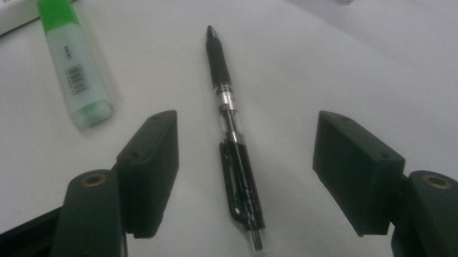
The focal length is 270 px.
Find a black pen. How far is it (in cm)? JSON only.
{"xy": [233, 134], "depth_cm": 15.1}
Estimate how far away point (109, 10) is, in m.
0.219
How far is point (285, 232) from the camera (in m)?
0.134
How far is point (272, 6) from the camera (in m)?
0.210
